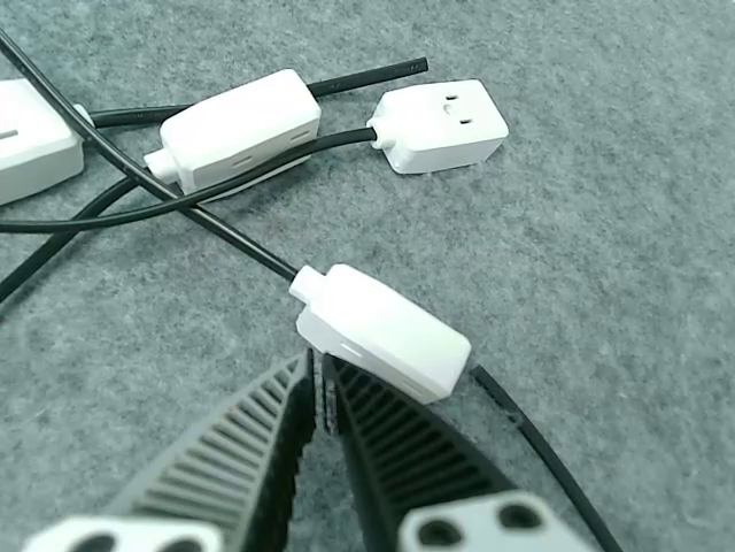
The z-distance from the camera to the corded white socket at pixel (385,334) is 6 inches.
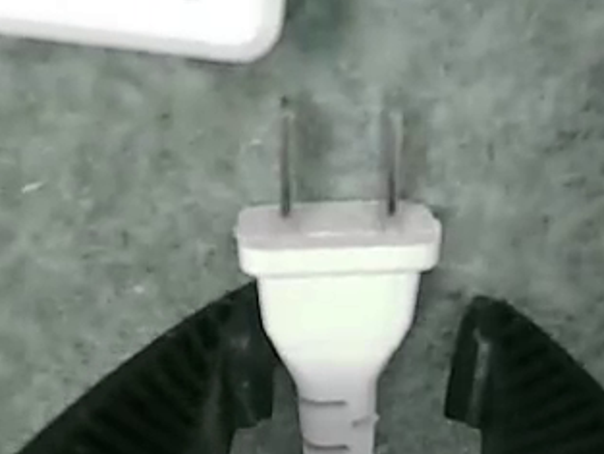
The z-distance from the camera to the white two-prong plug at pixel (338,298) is 4 inches.
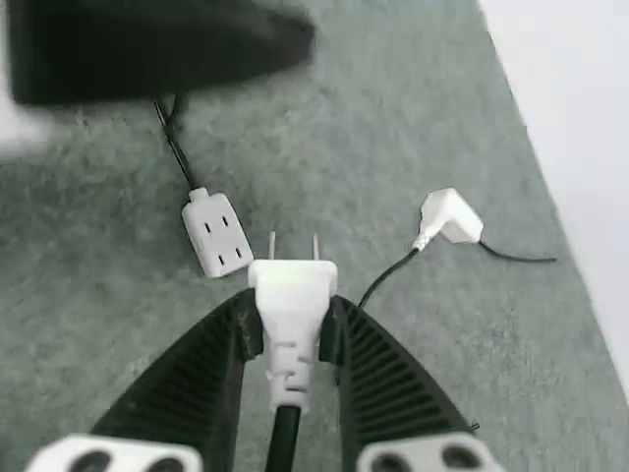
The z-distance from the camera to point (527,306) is 17 inches.
